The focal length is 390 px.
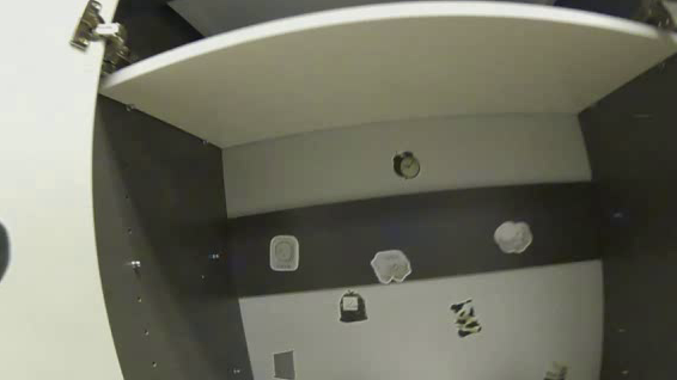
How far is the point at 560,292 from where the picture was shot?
40.9 centimetres

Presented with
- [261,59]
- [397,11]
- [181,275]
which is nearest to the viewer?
[397,11]

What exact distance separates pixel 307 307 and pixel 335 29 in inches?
14.02

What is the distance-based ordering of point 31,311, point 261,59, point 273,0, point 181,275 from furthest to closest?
point 273,0 > point 181,275 > point 261,59 > point 31,311

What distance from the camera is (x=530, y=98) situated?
15.82 inches

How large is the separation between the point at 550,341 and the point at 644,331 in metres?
0.138

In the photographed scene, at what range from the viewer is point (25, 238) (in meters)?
0.155

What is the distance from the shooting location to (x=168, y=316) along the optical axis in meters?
0.301

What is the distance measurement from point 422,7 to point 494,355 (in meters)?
0.437

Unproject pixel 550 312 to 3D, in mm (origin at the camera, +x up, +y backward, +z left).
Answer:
(-160, -406, -271)

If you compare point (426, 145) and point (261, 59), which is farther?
point (426, 145)

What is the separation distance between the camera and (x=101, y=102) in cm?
26.4

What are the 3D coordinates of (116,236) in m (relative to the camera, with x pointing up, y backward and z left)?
(-0.031, -0.259, 0.171)

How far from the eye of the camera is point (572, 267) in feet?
1.351

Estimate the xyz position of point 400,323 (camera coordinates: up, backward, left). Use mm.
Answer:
(-181, -431, -76)

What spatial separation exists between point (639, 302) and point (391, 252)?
30.4 centimetres

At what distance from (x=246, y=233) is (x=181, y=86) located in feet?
0.779

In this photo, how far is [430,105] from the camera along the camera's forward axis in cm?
43.2

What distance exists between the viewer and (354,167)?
471 millimetres

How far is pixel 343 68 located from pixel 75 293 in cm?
28.8

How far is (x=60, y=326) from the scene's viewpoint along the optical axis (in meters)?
0.161

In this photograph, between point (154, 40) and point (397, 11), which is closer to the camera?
point (397, 11)

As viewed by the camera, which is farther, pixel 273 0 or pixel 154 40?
pixel 273 0
